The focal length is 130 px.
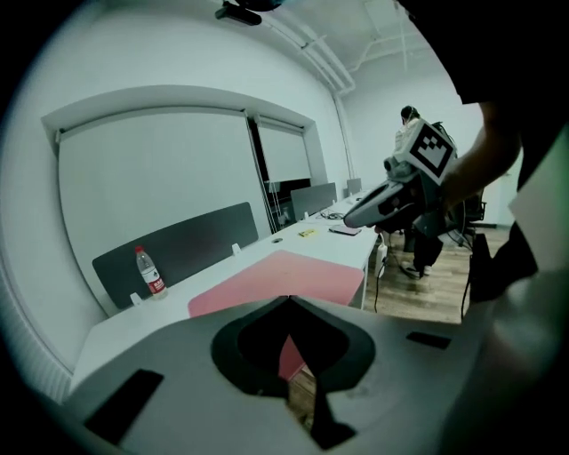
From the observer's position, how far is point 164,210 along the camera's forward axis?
0.574 m

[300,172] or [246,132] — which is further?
[300,172]

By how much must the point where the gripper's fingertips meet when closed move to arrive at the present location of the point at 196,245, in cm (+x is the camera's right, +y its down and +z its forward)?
(-42.8, 2.6, 45.3)

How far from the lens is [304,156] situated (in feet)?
4.806

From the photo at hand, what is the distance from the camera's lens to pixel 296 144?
134.9 cm

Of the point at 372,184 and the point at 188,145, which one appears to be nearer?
the point at 188,145

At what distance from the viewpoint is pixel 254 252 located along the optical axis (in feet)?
2.312

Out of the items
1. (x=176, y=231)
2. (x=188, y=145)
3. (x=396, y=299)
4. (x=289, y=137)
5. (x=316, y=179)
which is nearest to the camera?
(x=176, y=231)

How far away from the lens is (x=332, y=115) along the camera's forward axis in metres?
1.698

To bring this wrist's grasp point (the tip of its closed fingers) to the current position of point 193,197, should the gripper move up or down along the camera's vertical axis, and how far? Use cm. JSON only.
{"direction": "up", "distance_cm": 23.7}

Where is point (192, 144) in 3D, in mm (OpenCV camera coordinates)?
(-563, -512, 631)

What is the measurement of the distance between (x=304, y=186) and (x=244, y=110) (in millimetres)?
1015

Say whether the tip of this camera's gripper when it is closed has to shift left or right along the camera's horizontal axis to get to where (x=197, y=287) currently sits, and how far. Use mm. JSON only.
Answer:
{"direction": "left", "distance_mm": 376}

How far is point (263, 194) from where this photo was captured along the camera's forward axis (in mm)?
1053

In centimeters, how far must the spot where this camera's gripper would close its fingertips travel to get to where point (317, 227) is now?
79.7

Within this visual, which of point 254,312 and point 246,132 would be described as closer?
point 254,312

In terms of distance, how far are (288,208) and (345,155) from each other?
1.545m

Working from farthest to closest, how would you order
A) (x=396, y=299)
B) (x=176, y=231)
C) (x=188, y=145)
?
1. (x=396, y=299)
2. (x=188, y=145)
3. (x=176, y=231)

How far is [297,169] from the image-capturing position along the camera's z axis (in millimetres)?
1386

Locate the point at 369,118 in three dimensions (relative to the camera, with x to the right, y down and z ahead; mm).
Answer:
(1501, -1991, 1765)

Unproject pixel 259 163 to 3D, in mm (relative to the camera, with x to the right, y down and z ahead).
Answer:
(-225, -556, 1047)

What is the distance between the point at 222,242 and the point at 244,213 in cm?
19.4

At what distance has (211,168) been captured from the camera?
0.739 metres

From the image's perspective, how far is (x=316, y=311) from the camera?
0.078m

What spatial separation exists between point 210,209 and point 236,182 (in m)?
0.265

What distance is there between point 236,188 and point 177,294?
0.717 meters

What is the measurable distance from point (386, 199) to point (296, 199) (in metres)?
0.870
